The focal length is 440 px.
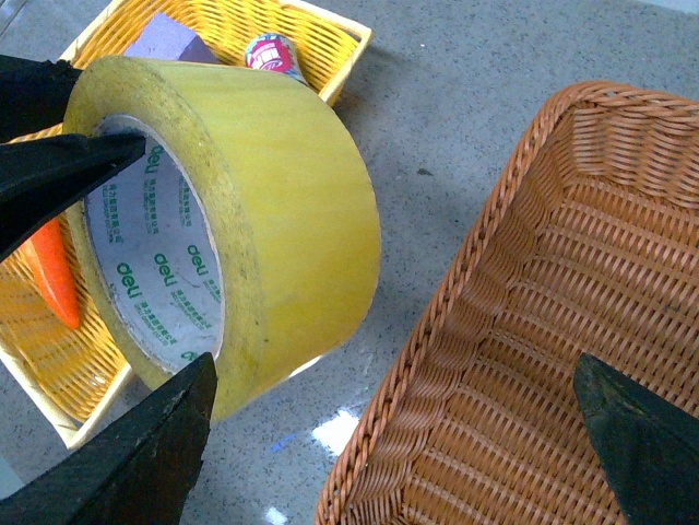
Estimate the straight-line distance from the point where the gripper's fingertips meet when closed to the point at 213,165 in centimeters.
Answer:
6.8

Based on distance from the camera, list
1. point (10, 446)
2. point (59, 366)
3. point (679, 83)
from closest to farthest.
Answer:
point (679, 83) → point (59, 366) → point (10, 446)

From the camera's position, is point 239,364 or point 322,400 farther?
point 322,400

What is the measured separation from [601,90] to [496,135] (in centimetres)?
9.4

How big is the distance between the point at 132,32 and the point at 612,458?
1.764 ft

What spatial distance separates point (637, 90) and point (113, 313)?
1.041 ft

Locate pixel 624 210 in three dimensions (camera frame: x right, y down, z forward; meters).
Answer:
(0.191, -0.040, 0.300)

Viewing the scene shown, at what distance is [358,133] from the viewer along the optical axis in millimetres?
396

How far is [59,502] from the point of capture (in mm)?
59

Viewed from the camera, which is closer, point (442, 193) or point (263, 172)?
point (263, 172)

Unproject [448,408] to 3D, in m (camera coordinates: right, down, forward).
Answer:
(0.067, 0.096, 0.298)

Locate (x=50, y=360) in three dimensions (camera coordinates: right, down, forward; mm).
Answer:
(-254, 78, 365)

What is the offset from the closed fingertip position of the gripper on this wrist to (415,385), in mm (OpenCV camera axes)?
(32, 50, 167)

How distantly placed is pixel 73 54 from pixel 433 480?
500 millimetres

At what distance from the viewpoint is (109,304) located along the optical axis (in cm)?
18.4

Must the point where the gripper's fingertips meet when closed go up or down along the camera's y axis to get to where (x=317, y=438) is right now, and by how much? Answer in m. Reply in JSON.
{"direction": "down", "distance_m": 0.106}

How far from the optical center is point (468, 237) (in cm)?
27.2

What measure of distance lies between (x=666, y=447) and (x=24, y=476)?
0.492m

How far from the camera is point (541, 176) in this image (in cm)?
29.3

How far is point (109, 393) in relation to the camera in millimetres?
316

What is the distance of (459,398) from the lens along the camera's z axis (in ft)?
0.975

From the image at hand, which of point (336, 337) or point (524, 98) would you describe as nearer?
point (336, 337)

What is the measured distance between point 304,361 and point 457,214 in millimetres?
237

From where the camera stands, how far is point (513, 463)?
27.5 cm

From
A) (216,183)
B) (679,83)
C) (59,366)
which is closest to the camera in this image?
(216,183)

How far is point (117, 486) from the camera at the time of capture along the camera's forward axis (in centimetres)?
6.4

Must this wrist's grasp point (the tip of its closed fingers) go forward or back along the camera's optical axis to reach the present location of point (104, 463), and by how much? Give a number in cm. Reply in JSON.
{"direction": "back", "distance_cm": 3.5}
